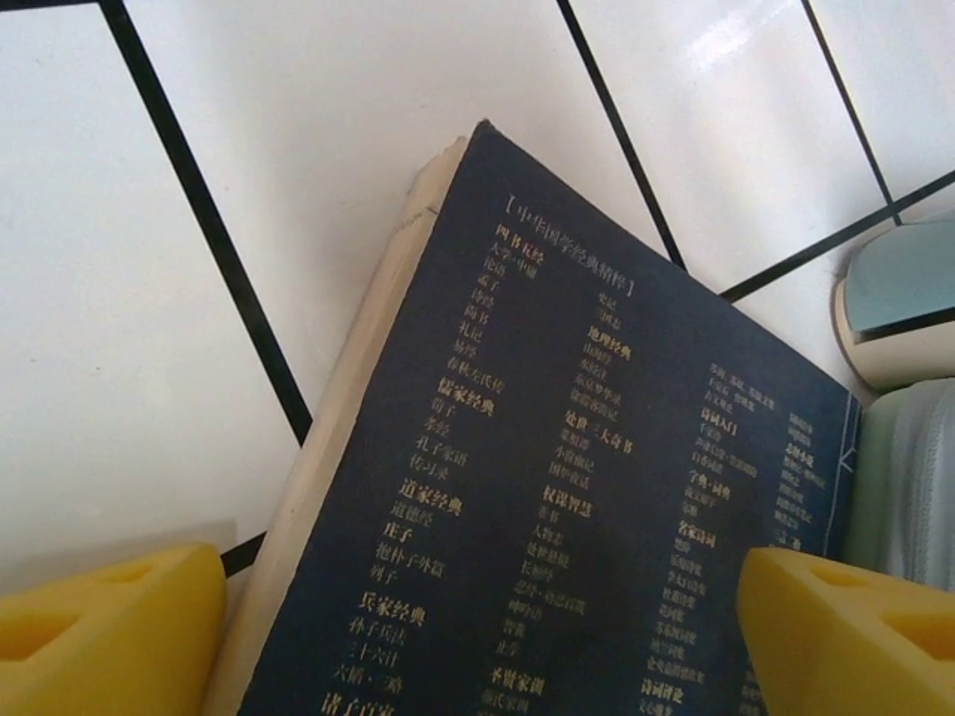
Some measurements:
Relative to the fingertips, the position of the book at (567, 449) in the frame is higher.
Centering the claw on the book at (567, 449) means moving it 0.6 in right and 0.4 in up.
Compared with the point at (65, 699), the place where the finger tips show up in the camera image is higher.
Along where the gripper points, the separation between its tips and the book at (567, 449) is 0.8 in.
